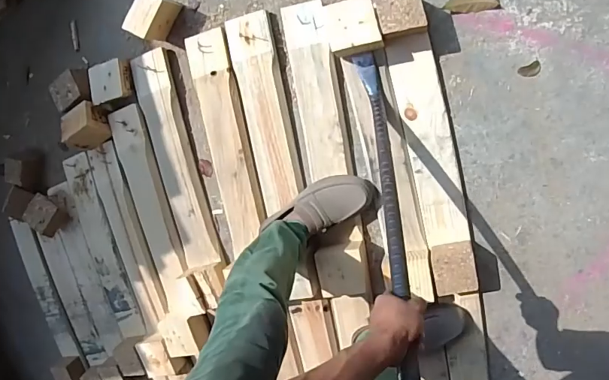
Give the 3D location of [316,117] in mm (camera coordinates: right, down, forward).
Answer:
(25, -163, 1024)

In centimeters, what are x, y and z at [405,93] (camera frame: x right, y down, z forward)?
(21.2, -21.4, 97.0)

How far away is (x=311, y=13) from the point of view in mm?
974

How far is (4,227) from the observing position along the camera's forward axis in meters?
1.354

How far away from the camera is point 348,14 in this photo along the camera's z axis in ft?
2.919

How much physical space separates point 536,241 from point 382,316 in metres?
0.591

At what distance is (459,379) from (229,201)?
2.362ft

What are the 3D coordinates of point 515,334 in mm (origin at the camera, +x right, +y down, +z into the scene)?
(511, 335, 993)

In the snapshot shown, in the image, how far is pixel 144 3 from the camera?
99.3 cm

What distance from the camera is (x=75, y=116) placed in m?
1.088

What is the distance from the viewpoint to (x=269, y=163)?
1056 mm

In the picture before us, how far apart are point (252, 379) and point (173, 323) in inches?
26.64

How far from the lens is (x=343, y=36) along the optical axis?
890 millimetres

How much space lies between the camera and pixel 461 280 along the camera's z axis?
911 mm

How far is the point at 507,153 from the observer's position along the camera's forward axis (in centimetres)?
94.2
